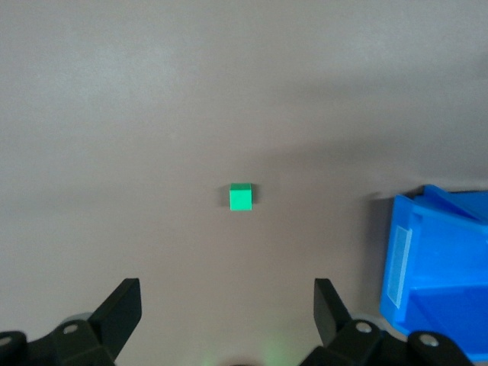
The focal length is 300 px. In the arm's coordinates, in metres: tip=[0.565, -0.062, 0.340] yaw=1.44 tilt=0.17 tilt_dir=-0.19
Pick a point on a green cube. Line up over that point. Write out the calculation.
Green cube: at (241, 191)
Going straight down, the gripper lands at: (241, 171)
Gap right in the image ~ 0.000 m
Gap up in the image ~ -0.028 m
Image right, in the arm's axes = (cos(yaw), sin(yaw)) = (cos(1.44), sin(1.44)) = (0.130, 0.991)
Image up, in the arm's axes = (-sin(yaw), cos(yaw)) = (-0.991, 0.130)
Move = gap right * image right + gap up * image up = 0.000 * (0.130, 0.991) + (-0.028) * (-0.991, 0.130) = (0.028, -0.004) m
New position = tip + move = (0.565, -0.062) + (0.028, -0.004) = (0.593, -0.066) m
Length of the move = sqrt(0.028**2 + (-0.004)**2) = 0.028 m
Lined up to begin with (within 0.02 m)? 0.028 >= 0.02, so no
